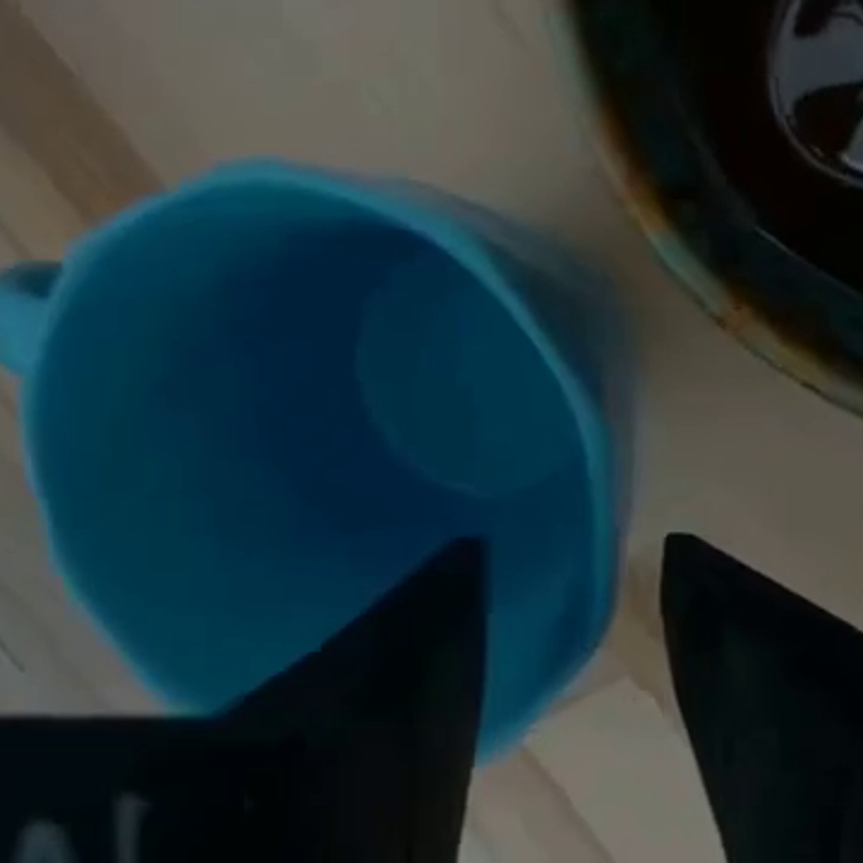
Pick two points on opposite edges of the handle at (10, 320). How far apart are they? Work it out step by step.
Physical size ≈ 1.7 cm
Edges: (0, 363), (25, 262)
Size in the image = √((25 − 0)² + (363 − 262)²) = 104 px
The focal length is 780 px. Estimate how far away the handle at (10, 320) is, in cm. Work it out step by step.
Depth = focal length × physical size / size in the image = 780 × 1.7 / 104 = 12.8 cm
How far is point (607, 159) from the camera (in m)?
0.07
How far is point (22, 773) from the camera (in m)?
0.03
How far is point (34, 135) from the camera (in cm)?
20.9
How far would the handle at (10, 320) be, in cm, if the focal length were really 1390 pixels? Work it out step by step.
Depth = focal length × physical size / size in the image = 1390 × 1.7 / 104 = 22.7 cm
